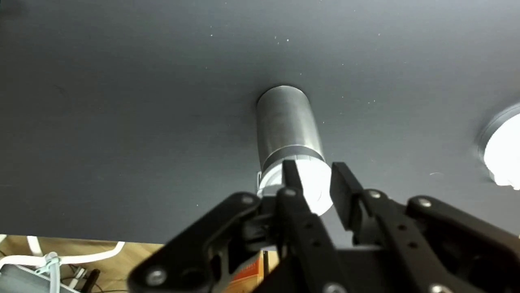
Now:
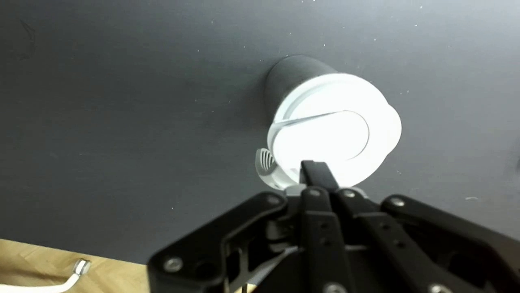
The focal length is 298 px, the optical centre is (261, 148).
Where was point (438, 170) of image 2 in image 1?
[404, 156]
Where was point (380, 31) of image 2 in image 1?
[345, 58]
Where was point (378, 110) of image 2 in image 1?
[323, 177]
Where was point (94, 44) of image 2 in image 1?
[114, 95]
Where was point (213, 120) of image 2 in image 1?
[217, 139]
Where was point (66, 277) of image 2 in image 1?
[114, 243]
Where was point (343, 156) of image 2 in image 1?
hidden
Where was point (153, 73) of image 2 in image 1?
[164, 110]
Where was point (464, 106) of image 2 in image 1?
[422, 106]
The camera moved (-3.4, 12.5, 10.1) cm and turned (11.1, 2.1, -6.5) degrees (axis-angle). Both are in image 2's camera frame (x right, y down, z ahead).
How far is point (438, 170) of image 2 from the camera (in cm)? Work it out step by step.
In image 1: (404, 156)
Lens distortion: small
Without the rotation = (404, 156) rotated by (-11.1, -2.1, 6.5) degrees = (390, 230)
Disparity in y = 230 − 170 = 60 px
Pixels from centre = 230 − 148 = 82 px
Depth = (focal length × move down − pixels from centre × move ahead) ÷ disparity = (298 × 12.5 − 82 × 10.1) ÷ 60 = (3725 − 828.2) ÷ 60 = 2896.8 ÷ 60 = 48.3 cm
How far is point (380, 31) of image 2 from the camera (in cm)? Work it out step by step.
In image 1: (345, 58)
Lens distortion: small
Without the rotation = (345, 58) rotated by (-11.1, -2.1, 6.5) degrees = (337, 128)
Disparity in y = 128 − 31 = 97 px
Pixels from centre = 128 − 148 = -20 px
Depth = (focal length × move down − pixels from centre × move ahead) ÷ disparity = (298 × 12.5 − (-20) × 10.1) ÷ 97 = (3725 − (-202)) ÷ 97 = 3927 ÷ 97 = 40.5 cm
